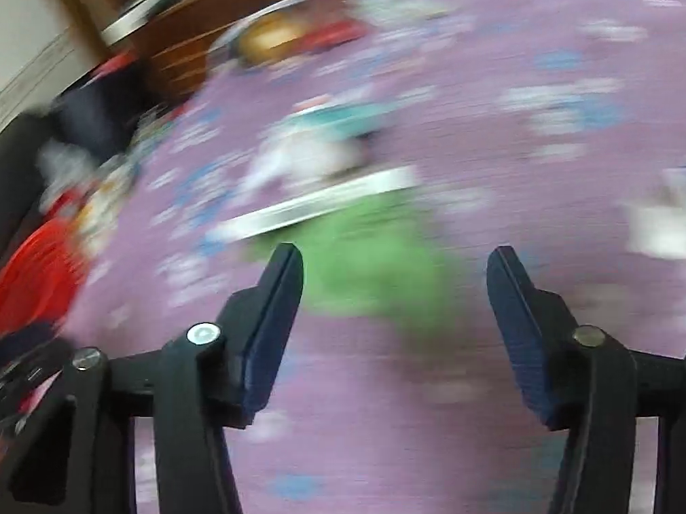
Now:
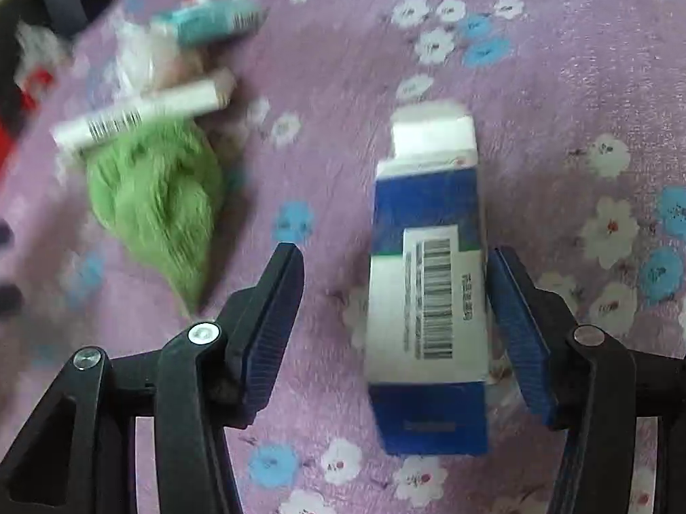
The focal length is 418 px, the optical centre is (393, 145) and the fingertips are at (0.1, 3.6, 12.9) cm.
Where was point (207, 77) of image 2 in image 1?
[378, 163]
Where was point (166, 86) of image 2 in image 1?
[342, 173]
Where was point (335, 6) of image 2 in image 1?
[463, 100]
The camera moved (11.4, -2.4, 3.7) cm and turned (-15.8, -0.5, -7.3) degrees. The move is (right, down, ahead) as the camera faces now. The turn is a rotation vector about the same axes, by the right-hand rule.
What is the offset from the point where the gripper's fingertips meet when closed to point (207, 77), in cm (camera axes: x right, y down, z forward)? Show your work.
Same point in image 1: (378, 163)
Lens distortion: too large to triangulate
Estimated depth ≈ 22.7 cm
Right of the camera ≈ -11.0 cm
Down from the camera ≈ -4.0 cm
Offset = (right, down, depth) - fingertips = (-11.0, -4.0, 22.7) - (0.1, 3.6, 12.9) = (-11.1, -7.6, 9.8) cm
Between the fingers? no
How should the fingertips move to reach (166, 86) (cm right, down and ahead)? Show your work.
Same point in image 1: (342, 173)
Lens distortion: too large to triangulate
Estimated depth ≈ 21.4 cm
Right of the camera ≈ -13.1 cm
Down from the camera ≈ -3.4 cm
Offset = (right, down, depth) - fingertips = (-13.1, -3.4, 21.4) - (0.1, 3.6, 12.9) = (-13.2, -7.0, 8.5) cm
Between the fingers? no
